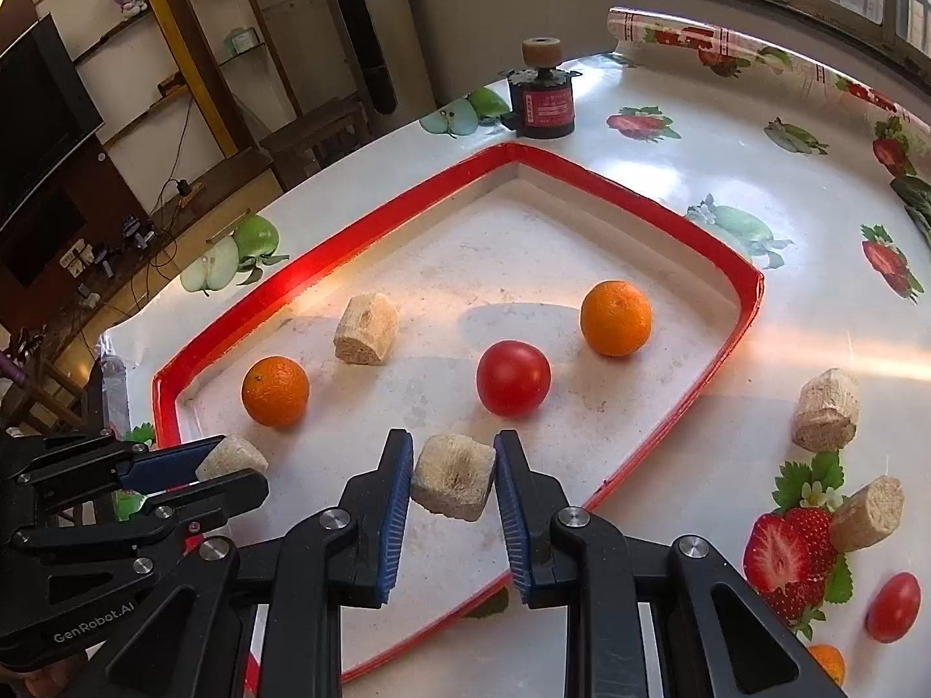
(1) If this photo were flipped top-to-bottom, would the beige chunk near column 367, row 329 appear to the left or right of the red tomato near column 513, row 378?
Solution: left
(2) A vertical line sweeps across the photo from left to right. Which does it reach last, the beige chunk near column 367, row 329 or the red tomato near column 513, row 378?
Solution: the red tomato
